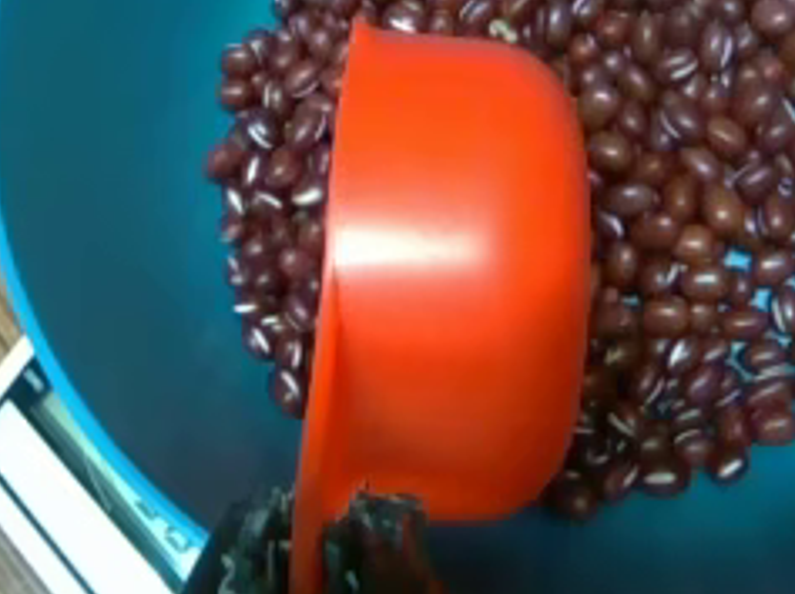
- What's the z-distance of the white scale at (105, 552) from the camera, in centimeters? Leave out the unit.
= 22.1
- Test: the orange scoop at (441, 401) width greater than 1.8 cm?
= Yes.
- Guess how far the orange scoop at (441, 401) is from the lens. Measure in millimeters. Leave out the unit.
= 116
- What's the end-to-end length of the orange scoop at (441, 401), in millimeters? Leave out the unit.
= 56
